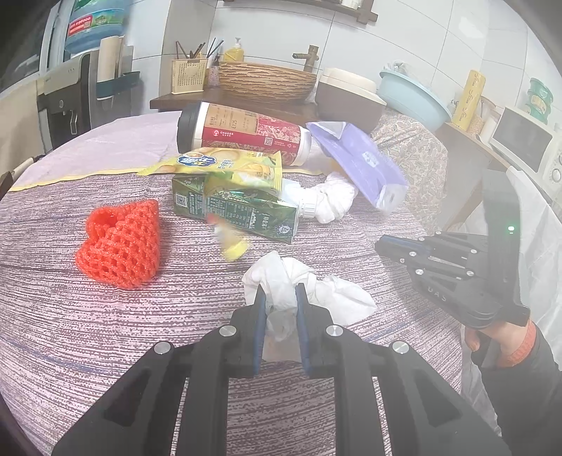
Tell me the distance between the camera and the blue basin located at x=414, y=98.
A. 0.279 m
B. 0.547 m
B
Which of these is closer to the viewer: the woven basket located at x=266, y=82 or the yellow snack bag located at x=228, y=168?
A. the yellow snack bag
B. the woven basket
A
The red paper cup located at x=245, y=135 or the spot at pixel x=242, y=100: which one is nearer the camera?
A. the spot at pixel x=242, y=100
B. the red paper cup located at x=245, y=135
B
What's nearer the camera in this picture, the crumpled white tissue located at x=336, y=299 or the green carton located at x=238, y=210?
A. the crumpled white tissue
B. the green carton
A
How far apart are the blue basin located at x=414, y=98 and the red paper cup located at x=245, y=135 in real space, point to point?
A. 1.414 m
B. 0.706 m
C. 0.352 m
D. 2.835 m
B
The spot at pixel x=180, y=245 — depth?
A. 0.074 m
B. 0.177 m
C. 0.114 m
B
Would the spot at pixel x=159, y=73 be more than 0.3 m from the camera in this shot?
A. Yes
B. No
A
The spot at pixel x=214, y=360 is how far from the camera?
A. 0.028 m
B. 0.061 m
B
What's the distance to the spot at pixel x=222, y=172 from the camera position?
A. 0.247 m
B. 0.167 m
B
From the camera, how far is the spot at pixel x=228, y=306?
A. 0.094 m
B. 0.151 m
B
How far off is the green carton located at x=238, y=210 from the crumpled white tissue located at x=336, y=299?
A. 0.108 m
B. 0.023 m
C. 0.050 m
A
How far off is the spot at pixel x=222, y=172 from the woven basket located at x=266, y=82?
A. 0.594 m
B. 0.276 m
A
